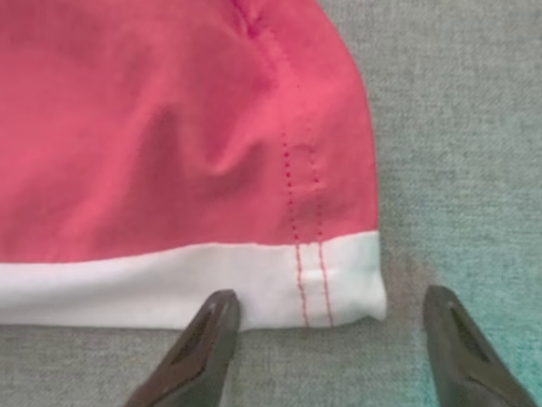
Camera-to-surface at (534,290) range? I need it in inches. Return JSON.
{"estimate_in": 3.8}
Estimate how far from the lens the surface at (221,14) is. I need it in inches. Return JSON.
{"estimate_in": 4.3}
Estimate the camera's range to the surface at (499,25). I need it in inches. Return JSON.
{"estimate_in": 4.7}
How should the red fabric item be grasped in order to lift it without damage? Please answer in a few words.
Pinch the edge gently
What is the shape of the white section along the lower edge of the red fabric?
A long, narrow band
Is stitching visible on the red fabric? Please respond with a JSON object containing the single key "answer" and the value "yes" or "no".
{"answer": "yes"}
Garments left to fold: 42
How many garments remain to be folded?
There are 42 garments left to fold.
